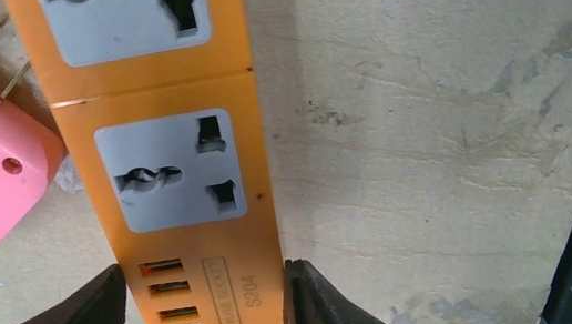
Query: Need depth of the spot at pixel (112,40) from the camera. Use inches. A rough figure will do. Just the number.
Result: 4
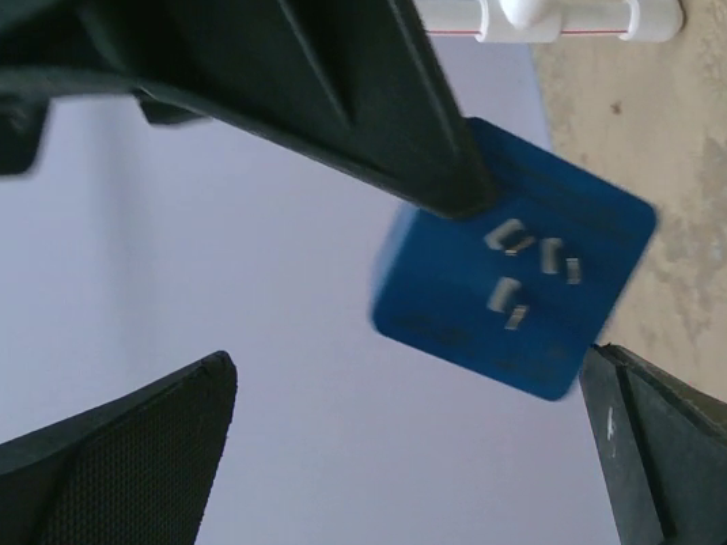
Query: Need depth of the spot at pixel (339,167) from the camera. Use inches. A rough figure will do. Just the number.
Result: 5
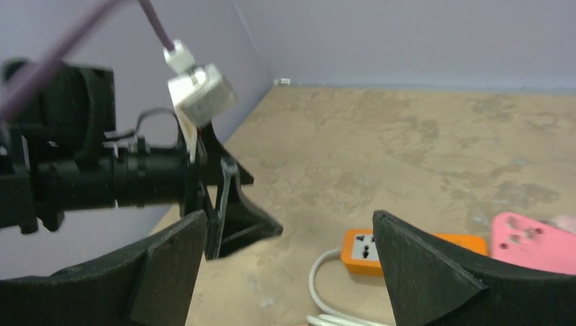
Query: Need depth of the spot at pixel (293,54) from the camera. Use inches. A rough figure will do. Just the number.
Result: 28
